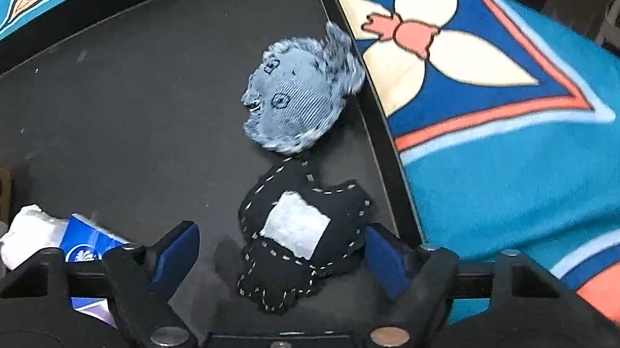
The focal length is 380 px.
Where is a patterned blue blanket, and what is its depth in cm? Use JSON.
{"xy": [522, 134], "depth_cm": 15.9}
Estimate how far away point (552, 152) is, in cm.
15.0
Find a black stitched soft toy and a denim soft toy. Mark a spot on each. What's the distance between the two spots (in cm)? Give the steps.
Black stitched soft toy: pixel (300, 234), depth: about 14.4 cm
Denim soft toy: pixel (300, 99), depth: about 17.1 cm
Difference in the image plane: about 5.6 cm
Depth difference = 17.1 - 14.4 = 2.7 cm
Distance = sqrt(difference in the image plane^2 + depth difference^2) = sqrt(5.6^2 + 2.7^2) = 6.2 cm
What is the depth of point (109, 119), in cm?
21.8
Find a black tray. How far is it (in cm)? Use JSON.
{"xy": [119, 109], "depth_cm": 22.0}
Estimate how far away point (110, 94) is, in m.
0.228
